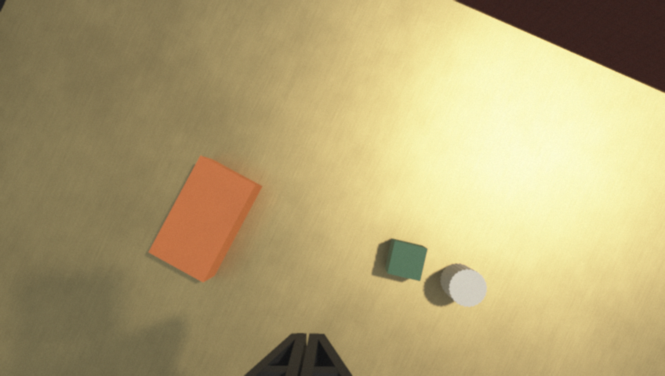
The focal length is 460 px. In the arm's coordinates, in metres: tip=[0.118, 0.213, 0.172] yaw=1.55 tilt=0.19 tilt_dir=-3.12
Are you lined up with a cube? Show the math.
Cube: pixel (405, 259)
Where the gripper would land: (334, 255)
Error right in the picture ≈ 0.048 m
Error up in the picture ≈ 0.000 m
Picture right, in the arm's axes = (cos(yaw), sin(yaw)) = (cos(1.55), sin(1.55)) = (0.021, 1.000)
Picture up, in the arm's axes = (-sin(yaw), cos(yaw)) = (-1.000, 0.021)
Move = error right · picture right + error up · picture up = 0.048 · (0.021, 1.000) + 0.000 · (-1.000, 0.021) = (0.001, 0.048) m
Goal = tip + move = (0.118, 0.213) + (0.001, 0.048) = (0.119, 0.261) m
Length of the move = √(0.001² + 0.048²) = 0.048 m
Lined up (within 0.02 m)? 0.048 ≥ 0.02, so no
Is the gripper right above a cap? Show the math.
Cap: pixel (463, 284)
Where the gripper would land: (334, 255)
Error right in the picture ≈ 0.084 m
Error up in the picture ≈ -0.014 m
Picture right, in the arm's axes = (cos(yaw), sin(yaw)) = (cos(1.55), sin(1.55)) = (0.021, 1.000)
Picture up, in the arm's axes = (-sin(yaw), cos(yaw)) = (-1.000, 0.021)
Move = error right · picture right + error up · picture up = 0.084 · (0.021, 1.000) + (-0.014) · (-1.000, 0.021) = (0.016, 0.084) m
Goal = tip + move = (0.118, 0.213) + (0.016, 0.084) = (0.134, 0.297) m
Length of the move = √(0.016² + 0.084²) = 0.086 m
Lined up (within 0.02 m)? 0.086 ≥ 0.02, so no
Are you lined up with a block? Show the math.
Block: pixel (205, 218)
Where the gripper would land: (334, 255)
Error right in the picture ≈ -0.086 m
Error up in the picture ≈ 0.026 m
Picture right, in the arm's axes = (cos(yaw), sin(yaw)) = (cos(1.55), sin(1.55)) = (0.021, 1.000)
Picture up, in the arm's axes = (-sin(yaw), cos(yaw)) = (-1.000, 0.021)
Move = error right · picture right + error up · picture up = -0.086 · (0.021, 1.000) + 0.026 · (-1.000, 0.021) = (-0.028, -0.085) m
Goal = tip + move = (0.118, 0.213) + (-0.028, -0.085) = (0.090, 0.128) m
Length of the move = √((-0.028)² + (-0.085)²) = 0.089 m
Lined up (within 0.02 m)? 0.089 ≥ 0.02, so no
